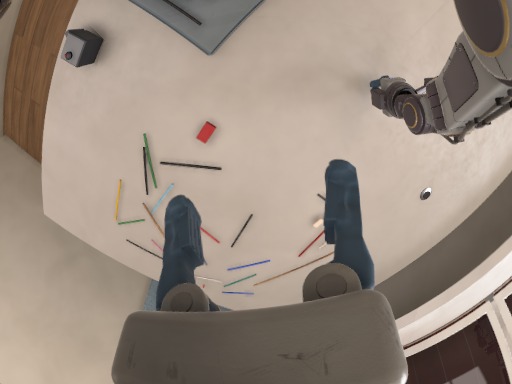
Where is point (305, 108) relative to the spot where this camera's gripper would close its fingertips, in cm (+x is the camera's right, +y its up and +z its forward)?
(11.2, 19.2, 35.9)

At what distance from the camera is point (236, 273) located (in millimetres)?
873

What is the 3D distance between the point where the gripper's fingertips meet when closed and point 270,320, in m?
0.085

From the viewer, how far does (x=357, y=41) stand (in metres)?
0.379

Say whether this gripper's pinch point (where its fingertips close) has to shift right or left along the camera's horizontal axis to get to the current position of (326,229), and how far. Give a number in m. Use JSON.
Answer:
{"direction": "right", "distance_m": 0.027}

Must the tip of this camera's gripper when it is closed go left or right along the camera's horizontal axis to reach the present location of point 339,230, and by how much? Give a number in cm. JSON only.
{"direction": "right", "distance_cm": 3.0}

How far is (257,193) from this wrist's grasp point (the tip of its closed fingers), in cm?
50.5

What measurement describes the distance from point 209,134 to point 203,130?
0.057 feet

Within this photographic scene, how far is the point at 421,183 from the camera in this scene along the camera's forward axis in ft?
1.961

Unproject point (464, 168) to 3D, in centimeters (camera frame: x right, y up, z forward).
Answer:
(74.6, 8.4, 55.3)

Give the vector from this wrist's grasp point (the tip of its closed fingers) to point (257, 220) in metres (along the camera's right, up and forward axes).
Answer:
(0.003, -0.088, 0.568)

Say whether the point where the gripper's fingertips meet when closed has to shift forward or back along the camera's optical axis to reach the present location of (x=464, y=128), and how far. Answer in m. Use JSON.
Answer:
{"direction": "forward", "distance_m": 0.042}

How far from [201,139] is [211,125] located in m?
0.044

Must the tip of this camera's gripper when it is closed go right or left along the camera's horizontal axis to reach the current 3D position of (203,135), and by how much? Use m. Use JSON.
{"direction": "left", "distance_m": 0.126}

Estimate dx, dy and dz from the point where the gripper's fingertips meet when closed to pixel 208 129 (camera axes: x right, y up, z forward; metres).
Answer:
(-0.113, 0.147, 0.381)

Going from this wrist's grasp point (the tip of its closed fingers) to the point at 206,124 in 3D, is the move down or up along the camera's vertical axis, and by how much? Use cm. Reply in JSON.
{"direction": "up", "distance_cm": 15.7}

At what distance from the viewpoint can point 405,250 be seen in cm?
80.6

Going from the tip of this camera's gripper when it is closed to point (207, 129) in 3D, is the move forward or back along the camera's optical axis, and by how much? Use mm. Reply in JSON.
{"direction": "forward", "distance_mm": 381}

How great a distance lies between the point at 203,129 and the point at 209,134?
1.9 centimetres

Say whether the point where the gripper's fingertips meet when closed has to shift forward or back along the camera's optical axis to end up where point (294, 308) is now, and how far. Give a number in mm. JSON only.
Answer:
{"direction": "back", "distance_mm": 78}
